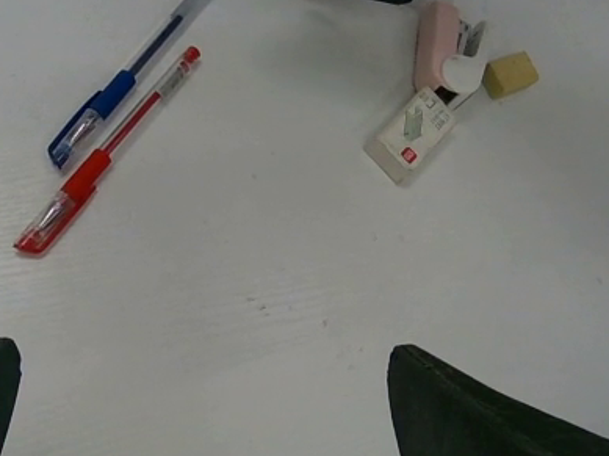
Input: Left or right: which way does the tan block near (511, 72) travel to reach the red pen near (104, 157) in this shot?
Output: left
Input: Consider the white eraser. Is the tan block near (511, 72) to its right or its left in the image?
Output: right
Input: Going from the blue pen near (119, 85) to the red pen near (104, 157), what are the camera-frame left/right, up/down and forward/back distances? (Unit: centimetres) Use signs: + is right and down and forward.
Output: [-0.6, +4.0, -1.1]
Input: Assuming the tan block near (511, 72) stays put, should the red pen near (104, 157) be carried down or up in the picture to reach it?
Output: up
